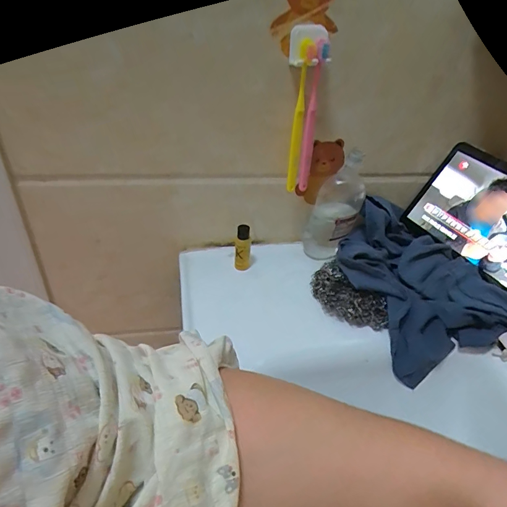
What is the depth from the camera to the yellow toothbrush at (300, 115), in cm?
46.6
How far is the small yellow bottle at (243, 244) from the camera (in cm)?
53.4
